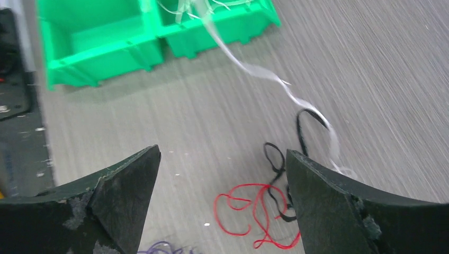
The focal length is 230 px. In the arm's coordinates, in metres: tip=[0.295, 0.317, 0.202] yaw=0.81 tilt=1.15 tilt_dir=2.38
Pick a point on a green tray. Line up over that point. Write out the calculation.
Green tray: pixel (89, 25)
Where the gripper would land: (225, 173)
Offset right in the picture ≈ -0.226 m
Offset up in the picture ≈ 0.240 m
Picture right, in the arm's axes = (cos(yaw), sin(yaw)) = (cos(0.81), sin(0.81)) = (0.689, 0.724)
Picture up, in the arm's axes = (-sin(yaw), cos(yaw)) = (-0.724, 0.689)
Move = offset right · picture right + offset up · picture up = -0.226 · (0.689, 0.724) + 0.240 · (-0.724, 0.689) = (-0.329, 0.002) m
Goal = tip + move = (0.295, 0.317) + (-0.329, 0.002) = (-0.034, 0.319) m
Distance to move = √((-0.329)² + 0.002²) = 0.329 m
Lined up before the move (within 0.02 m)? 0.329 ≥ 0.02, so no
